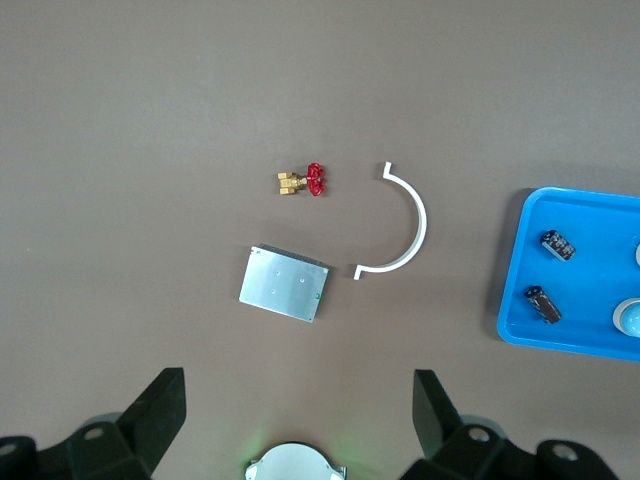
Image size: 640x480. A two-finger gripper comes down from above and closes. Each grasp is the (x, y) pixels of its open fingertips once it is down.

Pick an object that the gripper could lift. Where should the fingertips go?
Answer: [[302, 179], [329, 179]]

